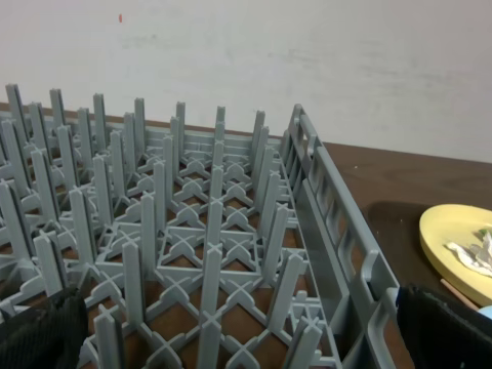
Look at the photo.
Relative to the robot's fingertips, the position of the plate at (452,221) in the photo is higher.
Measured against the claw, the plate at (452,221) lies right.
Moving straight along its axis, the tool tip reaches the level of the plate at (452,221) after 291 mm.
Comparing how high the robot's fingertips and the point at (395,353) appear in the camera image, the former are higher.
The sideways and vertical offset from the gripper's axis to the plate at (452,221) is 274 mm right and 156 mm down.
